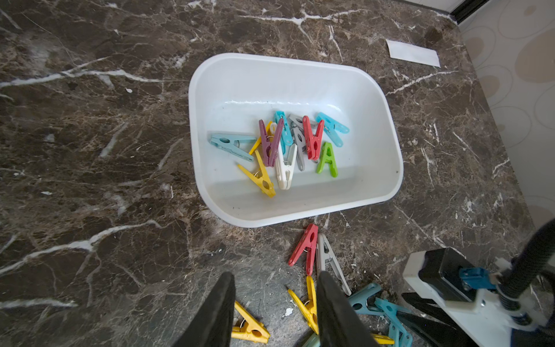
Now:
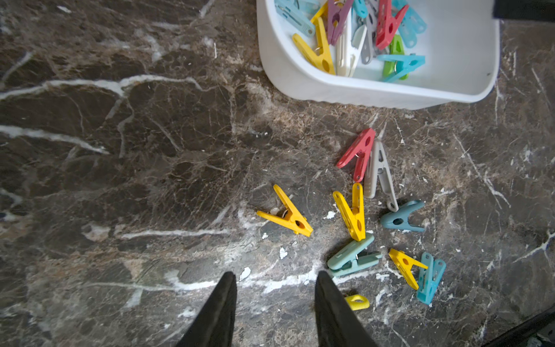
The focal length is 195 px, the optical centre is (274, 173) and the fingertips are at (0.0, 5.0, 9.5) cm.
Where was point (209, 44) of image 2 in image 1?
[166, 188]
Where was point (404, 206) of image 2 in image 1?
[362, 291]
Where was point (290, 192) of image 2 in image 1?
[247, 299]
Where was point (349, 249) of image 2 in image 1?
[311, 343]
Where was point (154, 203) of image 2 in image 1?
[118, 342]
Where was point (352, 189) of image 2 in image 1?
[306, 282]
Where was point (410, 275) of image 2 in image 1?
out of view
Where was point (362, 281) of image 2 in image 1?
out of view
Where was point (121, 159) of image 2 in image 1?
[89, 307]
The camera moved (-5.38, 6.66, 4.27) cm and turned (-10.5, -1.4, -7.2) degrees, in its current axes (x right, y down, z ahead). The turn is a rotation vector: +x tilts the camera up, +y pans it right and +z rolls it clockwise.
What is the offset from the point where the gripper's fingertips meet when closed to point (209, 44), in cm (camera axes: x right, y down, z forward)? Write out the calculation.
In image 1: (166, 188)
Lens distortion: small, but non-square pixels can throw off triangulation
Depth ≈ 16.8 cm
Right of the camera ≈ -5.7 cm
Down from the camera ≈ -10.5 cm
From the fingertips = (right, down, depth) − fingertips = (-5.7, -10.5, 16.8) − (0.0, 5.0, 9.5) = (-5.7, -15.5, 7.3) cm
Between the fingers? no
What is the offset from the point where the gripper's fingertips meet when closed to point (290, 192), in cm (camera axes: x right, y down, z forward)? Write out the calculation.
In image 1: (247, 299)
Lens distortion: small, but non-square pixels can throw off triangulation
Depth ≈ 19.2 cm
Right of the camera = (x − centre x) × depth / focal length = (290 − 274) × 19.2 / 195 = 1.6 cm
Down from the camera = (y − centre y) × depth / focal length = (192 − 173) × 19.2 / 195 = 1.9 cm
From the fingertips = (right, down, depth) − fingertips = (1.6, 1.9, 19.2) − (0.0, 5.0, 9.5) = (1.6, -3.1, 9.7) cm
Between the fingers? no
